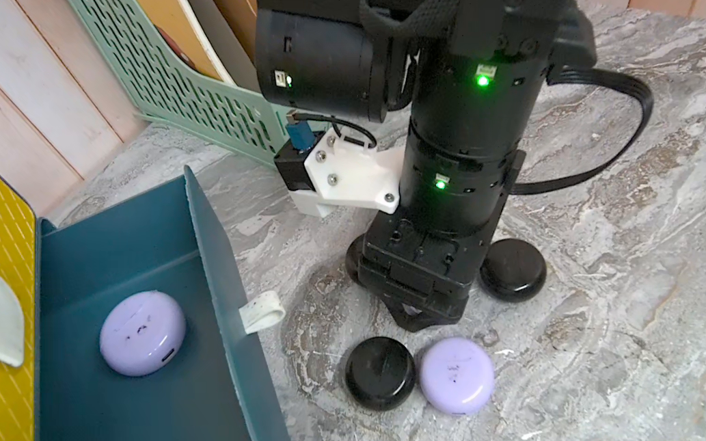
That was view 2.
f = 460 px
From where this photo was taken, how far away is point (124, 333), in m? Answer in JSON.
{"value_m": 0.259}

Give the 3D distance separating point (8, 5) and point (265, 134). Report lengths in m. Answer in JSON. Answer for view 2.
{"value_m": 0.274}

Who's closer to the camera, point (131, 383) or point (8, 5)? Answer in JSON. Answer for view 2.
{"value": "point (131, 383)"}

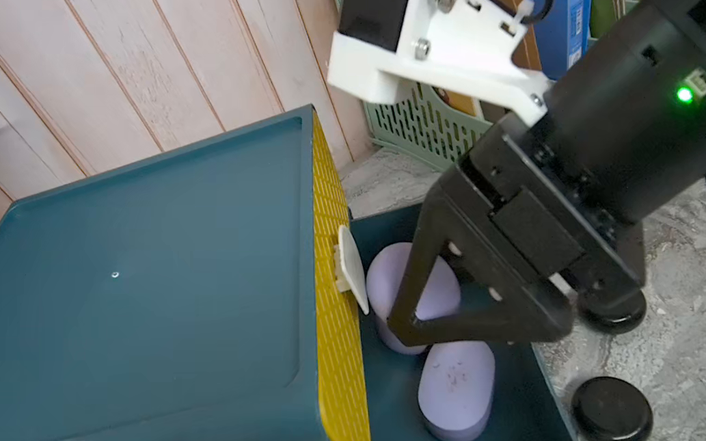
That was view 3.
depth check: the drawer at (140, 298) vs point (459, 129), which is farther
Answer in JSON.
{"value": "point (459, 129)"}

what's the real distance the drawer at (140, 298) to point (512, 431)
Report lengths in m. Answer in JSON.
{"value_m": 0.191}

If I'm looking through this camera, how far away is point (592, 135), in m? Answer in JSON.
{"value_m": 0.141}

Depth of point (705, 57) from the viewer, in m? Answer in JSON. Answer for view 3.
{"value_m": 0.121}

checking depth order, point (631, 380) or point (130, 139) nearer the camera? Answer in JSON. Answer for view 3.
{"value": "point (631, 380)"}

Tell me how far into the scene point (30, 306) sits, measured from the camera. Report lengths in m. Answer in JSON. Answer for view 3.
{"value_m": 0.216}

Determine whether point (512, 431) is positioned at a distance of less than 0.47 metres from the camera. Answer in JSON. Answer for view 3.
{"value": true}

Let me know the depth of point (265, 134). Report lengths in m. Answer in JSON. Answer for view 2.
{"value_m": 0.432}

